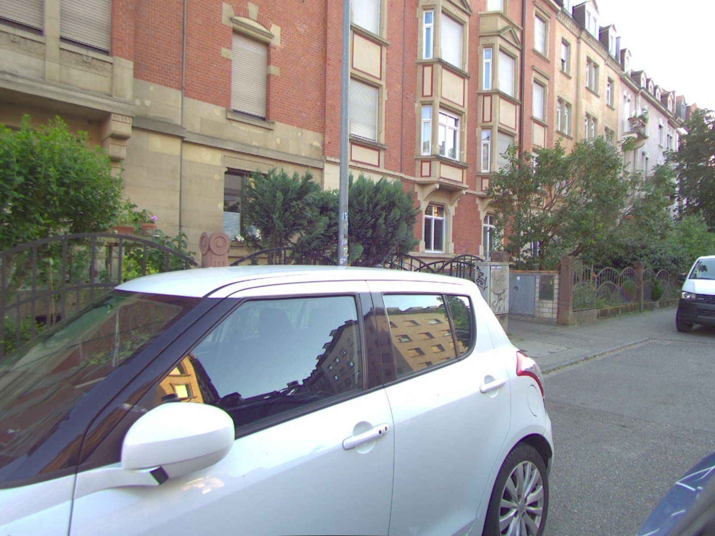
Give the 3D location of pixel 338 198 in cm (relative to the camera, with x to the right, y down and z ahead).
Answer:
(-27, -97, 640)

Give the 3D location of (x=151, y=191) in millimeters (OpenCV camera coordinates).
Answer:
(-4723, -1681, 9892)

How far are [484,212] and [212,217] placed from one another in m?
13.1

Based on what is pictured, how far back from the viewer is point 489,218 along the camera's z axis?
69.2 feet

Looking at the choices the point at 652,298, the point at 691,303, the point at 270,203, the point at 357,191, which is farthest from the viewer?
the point at 652,298

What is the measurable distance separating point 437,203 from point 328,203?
12379 mm

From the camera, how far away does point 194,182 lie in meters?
10.9

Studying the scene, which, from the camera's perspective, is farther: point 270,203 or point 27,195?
point 270,203

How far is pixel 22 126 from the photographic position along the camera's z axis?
369 cm

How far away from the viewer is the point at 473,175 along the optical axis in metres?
19.6

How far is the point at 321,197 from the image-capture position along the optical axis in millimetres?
6275

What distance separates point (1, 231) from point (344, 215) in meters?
3.82

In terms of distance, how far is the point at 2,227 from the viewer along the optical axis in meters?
3.67

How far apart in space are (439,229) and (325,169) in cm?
710

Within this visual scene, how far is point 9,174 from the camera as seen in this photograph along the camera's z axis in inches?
143

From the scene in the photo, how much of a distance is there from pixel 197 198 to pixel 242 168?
1575 mm

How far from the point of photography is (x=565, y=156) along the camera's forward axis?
14.2 metres

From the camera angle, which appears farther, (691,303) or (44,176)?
(691,303)

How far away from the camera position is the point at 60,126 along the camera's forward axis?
4100 mm

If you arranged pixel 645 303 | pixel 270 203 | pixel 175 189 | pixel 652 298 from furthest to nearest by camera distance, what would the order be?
1. pixel 652 298
2. pixel 645 303
3. pixel 175 189
4. pixel 270 203

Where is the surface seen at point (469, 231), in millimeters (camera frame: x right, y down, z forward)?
(4870, -1555, 19548)

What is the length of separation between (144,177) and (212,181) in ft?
5.93

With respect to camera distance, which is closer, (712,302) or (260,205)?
(260,205)
